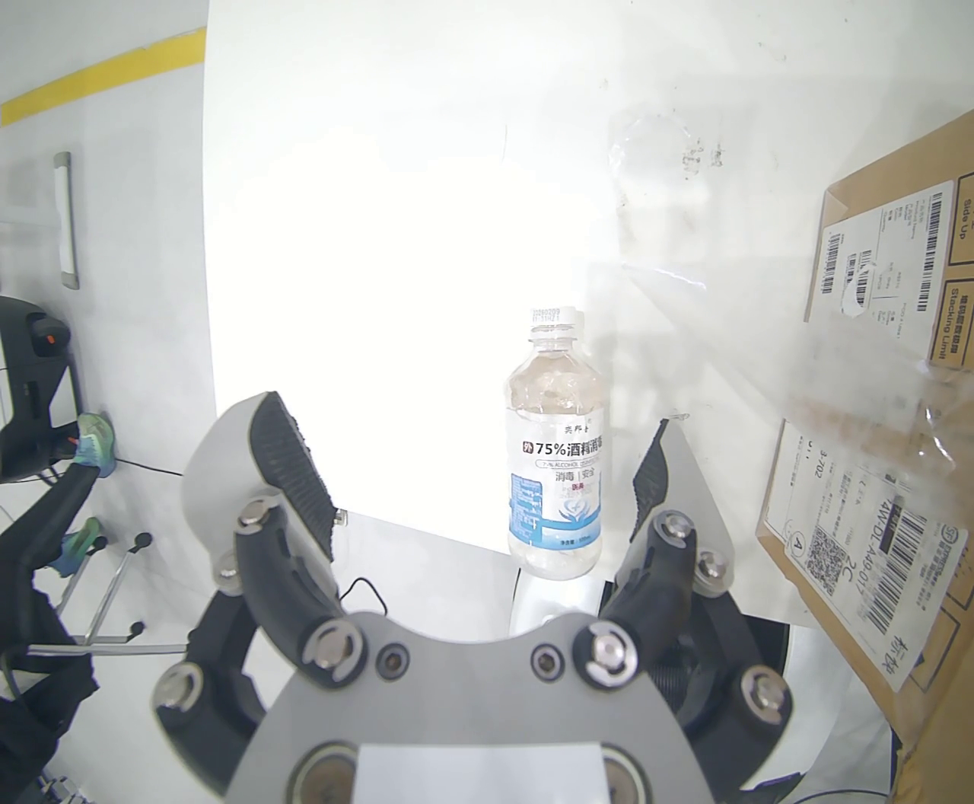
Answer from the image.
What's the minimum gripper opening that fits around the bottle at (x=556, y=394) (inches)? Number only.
2.4
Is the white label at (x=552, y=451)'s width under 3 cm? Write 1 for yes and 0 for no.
0
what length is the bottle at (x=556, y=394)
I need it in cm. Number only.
17.5
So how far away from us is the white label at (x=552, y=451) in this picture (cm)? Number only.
22.1
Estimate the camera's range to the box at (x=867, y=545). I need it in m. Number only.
0.152
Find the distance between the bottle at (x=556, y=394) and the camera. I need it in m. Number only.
0.219
